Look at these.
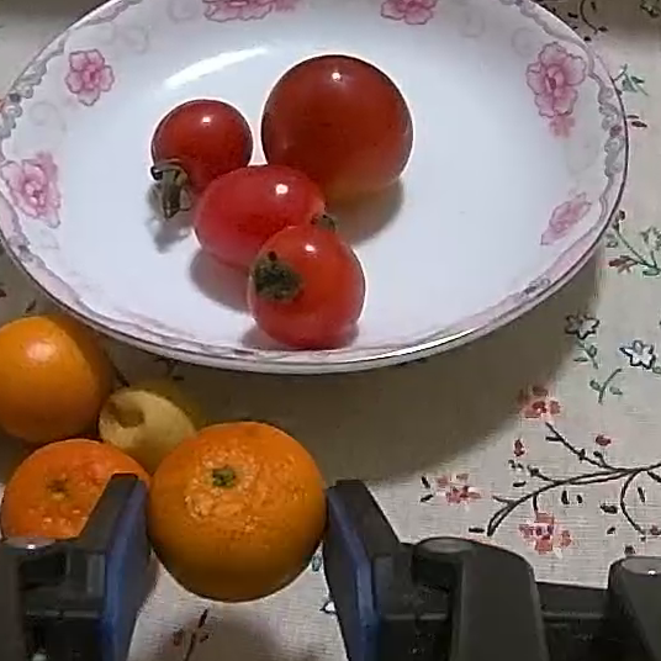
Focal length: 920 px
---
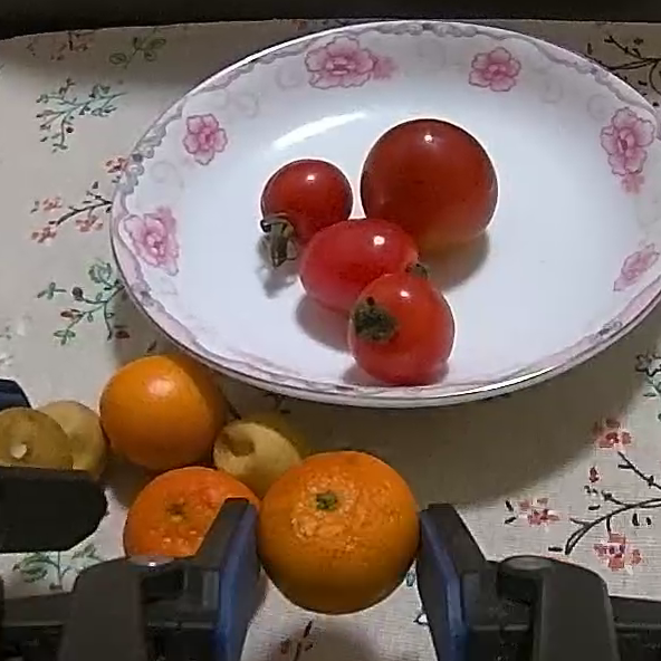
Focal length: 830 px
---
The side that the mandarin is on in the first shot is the left.
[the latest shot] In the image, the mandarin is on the left.
